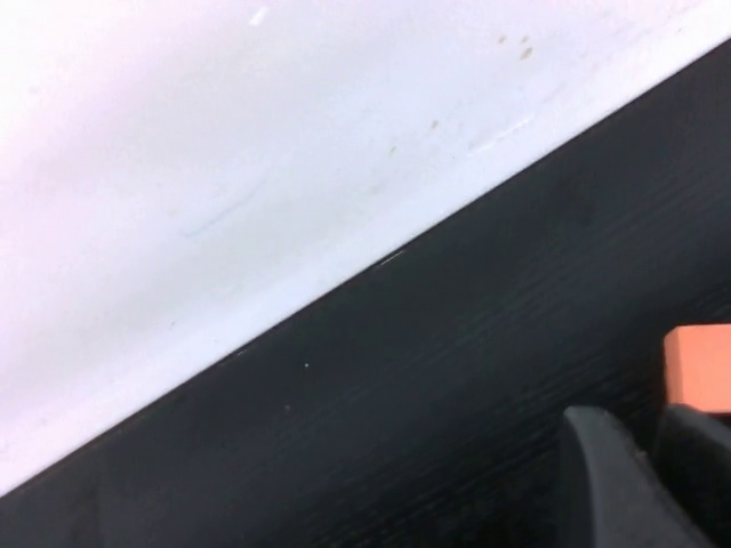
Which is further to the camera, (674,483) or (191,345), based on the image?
(191,345)

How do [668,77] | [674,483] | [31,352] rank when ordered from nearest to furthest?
[674,483]
[31,352]
[668,77]

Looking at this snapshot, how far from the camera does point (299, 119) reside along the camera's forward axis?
0.281 m

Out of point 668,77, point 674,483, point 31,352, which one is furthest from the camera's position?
point 668,77

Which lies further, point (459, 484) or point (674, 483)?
point (459, 484)

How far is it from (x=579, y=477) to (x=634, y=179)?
0.321m

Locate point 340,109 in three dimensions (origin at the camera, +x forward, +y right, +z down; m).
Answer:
(0.287, -0.011, -0.071)

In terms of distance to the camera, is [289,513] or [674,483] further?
[289,513]

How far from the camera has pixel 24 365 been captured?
0.353m

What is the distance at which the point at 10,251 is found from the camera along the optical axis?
280mm

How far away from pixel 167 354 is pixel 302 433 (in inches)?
3.63

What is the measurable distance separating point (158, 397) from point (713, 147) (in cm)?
35.2

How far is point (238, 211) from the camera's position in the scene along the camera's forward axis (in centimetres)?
31.5

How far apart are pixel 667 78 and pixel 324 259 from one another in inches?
8.65

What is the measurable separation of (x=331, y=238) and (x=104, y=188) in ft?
0.440

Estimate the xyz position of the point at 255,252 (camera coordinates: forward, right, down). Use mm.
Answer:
(354, -58, -14)

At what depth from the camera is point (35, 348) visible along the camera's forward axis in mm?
342

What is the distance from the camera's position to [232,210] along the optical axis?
1.022ft

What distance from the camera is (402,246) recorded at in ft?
1.357

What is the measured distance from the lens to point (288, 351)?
41.4 centimetres

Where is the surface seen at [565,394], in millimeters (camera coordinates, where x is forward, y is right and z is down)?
(366, 104, 60)

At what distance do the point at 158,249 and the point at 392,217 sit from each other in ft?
0.442

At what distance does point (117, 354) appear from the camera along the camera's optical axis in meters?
0.384
